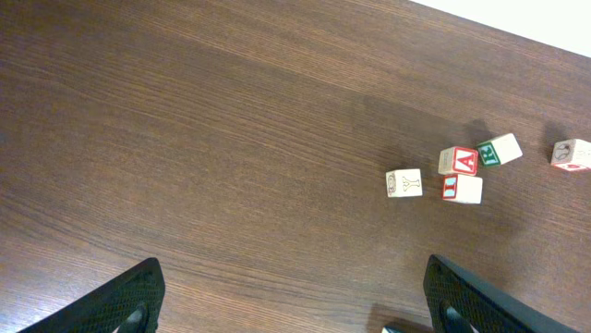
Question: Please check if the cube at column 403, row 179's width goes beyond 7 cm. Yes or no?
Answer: No

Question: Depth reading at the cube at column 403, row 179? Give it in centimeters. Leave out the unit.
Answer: 34.1

